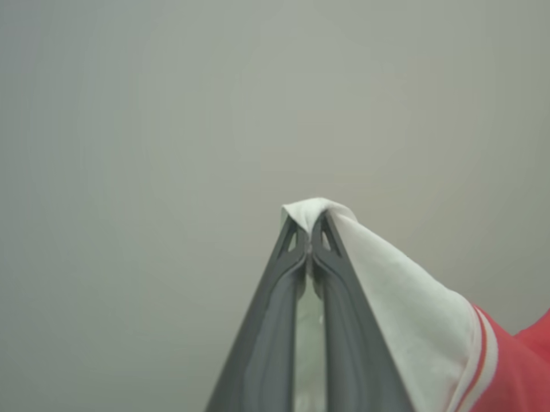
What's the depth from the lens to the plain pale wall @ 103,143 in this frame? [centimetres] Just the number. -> 36
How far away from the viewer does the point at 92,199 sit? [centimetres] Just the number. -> 38
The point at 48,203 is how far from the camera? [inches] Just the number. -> 15
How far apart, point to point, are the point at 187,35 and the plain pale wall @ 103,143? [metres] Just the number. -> 0.17
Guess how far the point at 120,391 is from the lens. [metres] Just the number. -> 0.44
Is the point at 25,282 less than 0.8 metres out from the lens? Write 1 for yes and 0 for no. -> 1
